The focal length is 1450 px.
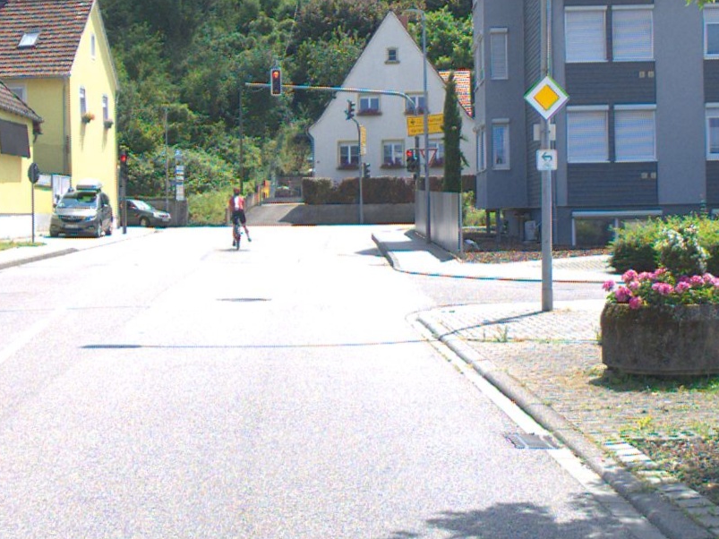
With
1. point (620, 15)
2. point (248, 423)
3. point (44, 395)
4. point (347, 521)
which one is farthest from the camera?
point (620, 15)

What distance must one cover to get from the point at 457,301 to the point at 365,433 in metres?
12.5

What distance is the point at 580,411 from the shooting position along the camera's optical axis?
10150 mm

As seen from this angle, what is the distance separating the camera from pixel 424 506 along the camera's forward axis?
7.15 metres

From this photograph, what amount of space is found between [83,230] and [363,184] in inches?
1118

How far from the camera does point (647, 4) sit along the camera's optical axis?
39666mm

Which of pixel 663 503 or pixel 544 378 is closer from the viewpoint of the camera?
pixel 663 503

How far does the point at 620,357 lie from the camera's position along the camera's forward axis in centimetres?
1142

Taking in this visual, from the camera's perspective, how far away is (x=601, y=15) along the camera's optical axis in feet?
131

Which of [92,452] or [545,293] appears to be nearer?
[92,452]

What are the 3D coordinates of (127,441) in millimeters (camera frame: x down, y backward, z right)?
(1041, -9189, -1473)

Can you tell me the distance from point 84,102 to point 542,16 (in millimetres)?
26935

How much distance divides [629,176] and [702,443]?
31615 millimetres

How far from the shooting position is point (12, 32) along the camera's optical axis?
60867 millimetres

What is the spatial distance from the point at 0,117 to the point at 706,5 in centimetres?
4192

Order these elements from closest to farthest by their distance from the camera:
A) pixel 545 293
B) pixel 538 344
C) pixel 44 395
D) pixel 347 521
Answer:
pixel 347 521 → pixel 44 395 → pixel 538 344 → pixel 545 293

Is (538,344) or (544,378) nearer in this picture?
(544,378)

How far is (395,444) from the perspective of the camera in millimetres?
8965

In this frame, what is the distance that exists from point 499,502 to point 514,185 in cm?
3740

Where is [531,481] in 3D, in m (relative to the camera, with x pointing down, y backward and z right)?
(1.08, -7.85, 0.92)

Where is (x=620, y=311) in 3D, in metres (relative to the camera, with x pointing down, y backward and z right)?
(0.30, -11.42, 2.03)

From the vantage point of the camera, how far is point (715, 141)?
39959 millimetres

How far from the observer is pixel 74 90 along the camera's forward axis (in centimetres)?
5891
